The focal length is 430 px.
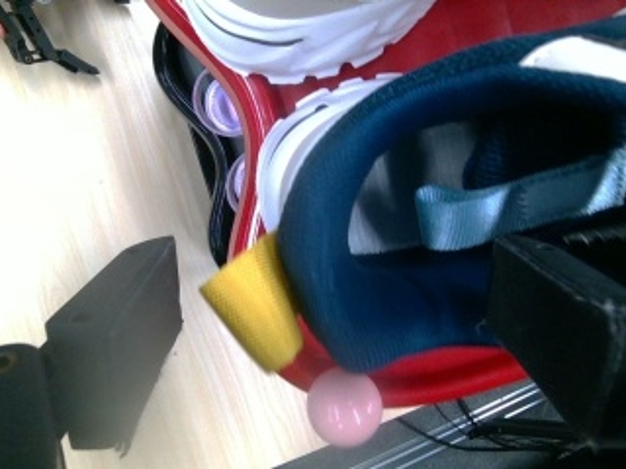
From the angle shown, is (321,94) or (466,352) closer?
(321,94)

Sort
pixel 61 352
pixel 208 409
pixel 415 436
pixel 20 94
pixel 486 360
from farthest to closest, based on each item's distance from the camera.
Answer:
pixel 415 436 > pixel 208 409 > pixel 20 94 > pixel 486 360 > pixel 61 352

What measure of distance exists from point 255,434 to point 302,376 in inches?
14.90

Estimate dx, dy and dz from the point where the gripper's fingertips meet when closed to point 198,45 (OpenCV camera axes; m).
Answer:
(-0.052, -0.085, 0.062)

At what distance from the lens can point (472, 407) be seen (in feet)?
4.43

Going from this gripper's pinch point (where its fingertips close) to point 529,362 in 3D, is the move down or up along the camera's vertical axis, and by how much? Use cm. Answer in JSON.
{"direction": "down", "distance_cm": 1.9}

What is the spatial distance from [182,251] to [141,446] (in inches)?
9.30

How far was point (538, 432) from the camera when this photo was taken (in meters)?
1.30

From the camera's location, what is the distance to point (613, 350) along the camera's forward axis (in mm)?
66

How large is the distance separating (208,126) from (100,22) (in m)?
0.21

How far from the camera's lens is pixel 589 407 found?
70mm

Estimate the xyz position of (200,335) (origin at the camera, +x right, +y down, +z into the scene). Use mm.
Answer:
(-132, 118, 492)

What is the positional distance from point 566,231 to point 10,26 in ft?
1.46

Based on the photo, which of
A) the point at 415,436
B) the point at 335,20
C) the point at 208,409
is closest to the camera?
the point at 335,20

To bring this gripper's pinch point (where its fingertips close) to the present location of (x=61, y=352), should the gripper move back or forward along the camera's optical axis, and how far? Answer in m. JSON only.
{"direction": "back", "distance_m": 0.048}

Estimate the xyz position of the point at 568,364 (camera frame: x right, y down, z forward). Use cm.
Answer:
(4.4, 2.3, 7.5)

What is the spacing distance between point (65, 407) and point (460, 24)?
16.4cm

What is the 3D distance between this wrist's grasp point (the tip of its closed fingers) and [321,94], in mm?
82

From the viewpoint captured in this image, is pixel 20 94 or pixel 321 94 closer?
pixel 321 94

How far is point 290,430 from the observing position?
1.745 feet

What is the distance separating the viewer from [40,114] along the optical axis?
0.43 m

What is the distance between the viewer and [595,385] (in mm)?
69

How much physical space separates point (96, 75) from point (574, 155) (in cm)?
45.6

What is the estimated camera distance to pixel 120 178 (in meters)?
0.45

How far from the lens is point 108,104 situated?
1.447ft

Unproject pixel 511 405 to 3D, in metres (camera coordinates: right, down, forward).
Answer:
(0.634, 0.548, 1.378)

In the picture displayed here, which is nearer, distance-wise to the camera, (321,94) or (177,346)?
(321,94)
